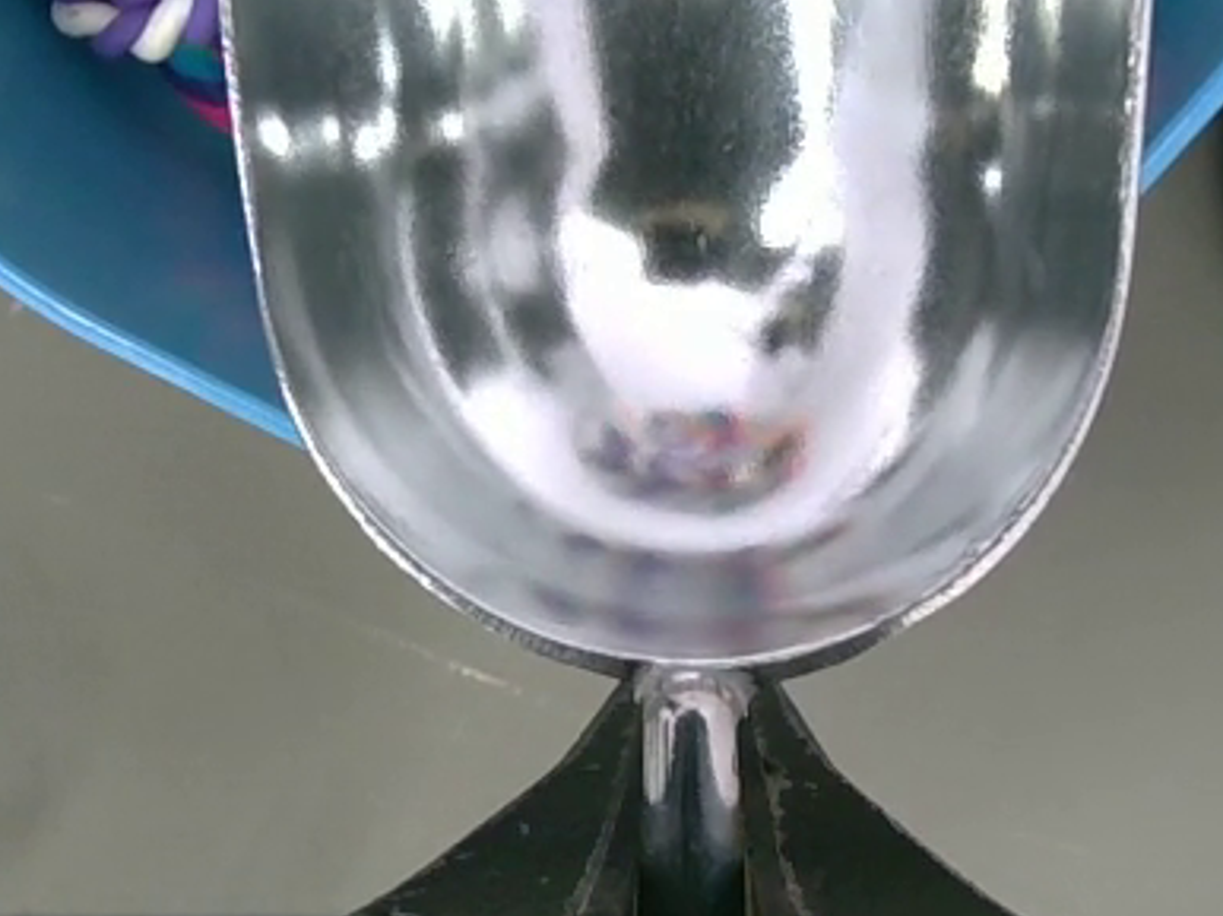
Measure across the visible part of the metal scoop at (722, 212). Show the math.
True size ~ 6.7 cm
Edge pixels: (245, 212), (1135, 212)
Size in pixels = 1135 - 245 = 890 px
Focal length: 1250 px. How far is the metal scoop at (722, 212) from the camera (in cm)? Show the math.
Distance = focal length * true size / size in pixels = 1250 * 6.7 / 890 = 9.4 cm
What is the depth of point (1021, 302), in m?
0.097
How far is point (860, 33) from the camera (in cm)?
9.0
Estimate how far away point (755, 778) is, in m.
0.104
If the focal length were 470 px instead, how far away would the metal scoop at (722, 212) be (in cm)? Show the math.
Distance = focal length * true size / size in pixels = 470 * 6.7 / 890 = 3.5 cm
